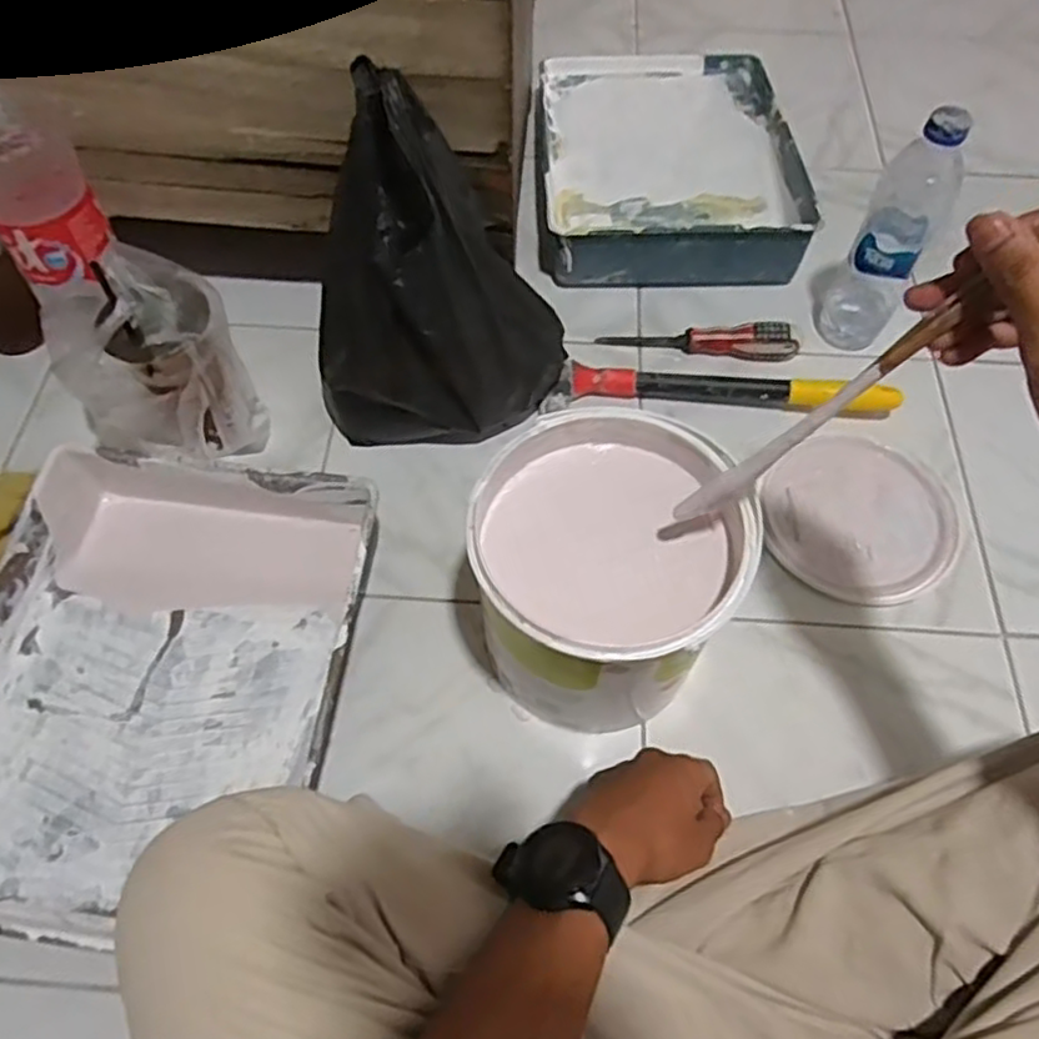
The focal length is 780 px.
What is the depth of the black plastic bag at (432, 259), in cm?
65.1
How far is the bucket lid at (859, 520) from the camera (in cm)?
70.7
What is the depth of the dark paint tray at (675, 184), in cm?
92.4
